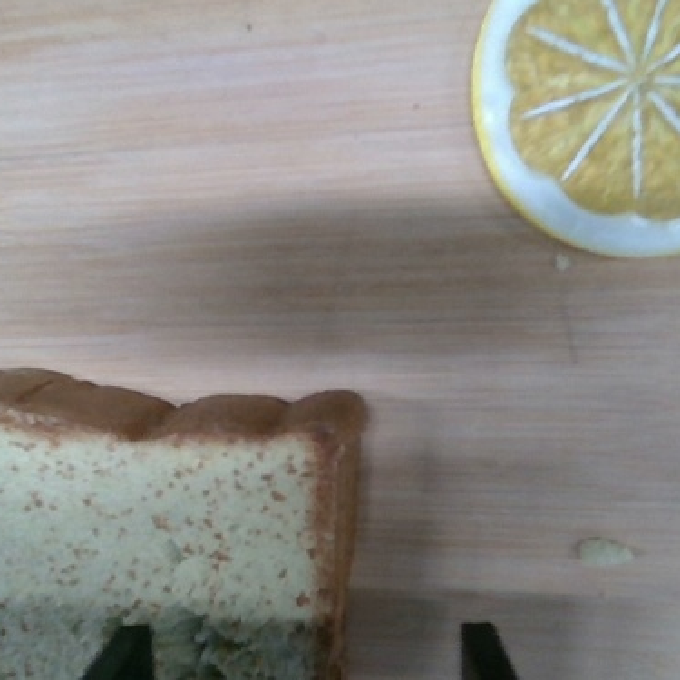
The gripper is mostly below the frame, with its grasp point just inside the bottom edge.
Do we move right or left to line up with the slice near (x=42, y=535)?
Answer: Left.
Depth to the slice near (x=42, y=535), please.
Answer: 6.0 inches.
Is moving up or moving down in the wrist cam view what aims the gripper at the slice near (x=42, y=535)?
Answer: Up.
